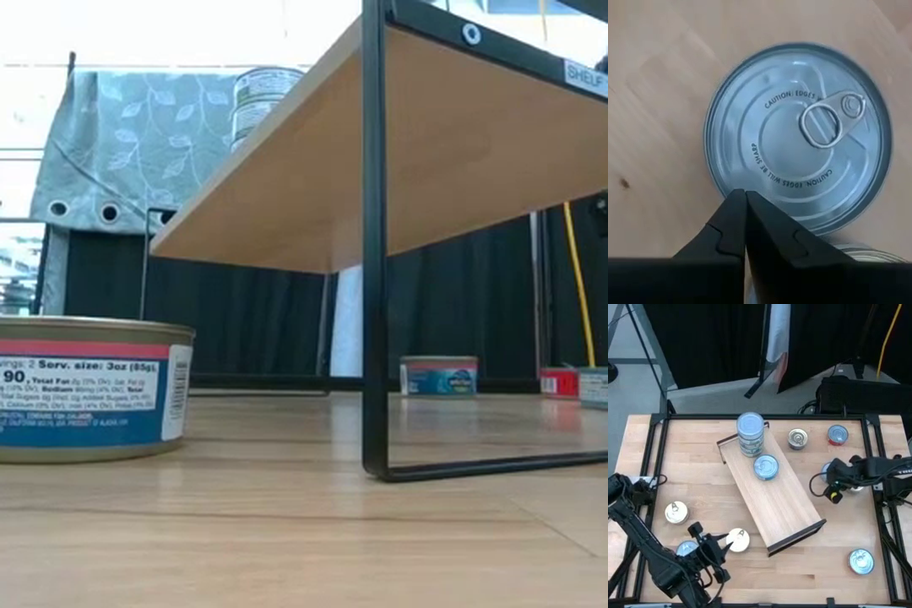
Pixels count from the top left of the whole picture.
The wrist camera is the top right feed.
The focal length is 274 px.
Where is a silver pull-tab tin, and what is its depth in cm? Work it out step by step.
Location: (798, 134)
Endpoints: (713, 96), (888, 168)
Span in pixels = √((888 − 713)² + (168 − 96)²) = 189 px
True span ≈ 10.9 cm
Depth = focal length × true span / span in pixels = 274 × 10.9 / 189 = 15.8 cm
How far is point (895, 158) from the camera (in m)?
0.164
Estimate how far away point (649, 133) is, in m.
0.146
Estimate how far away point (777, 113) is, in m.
0.147
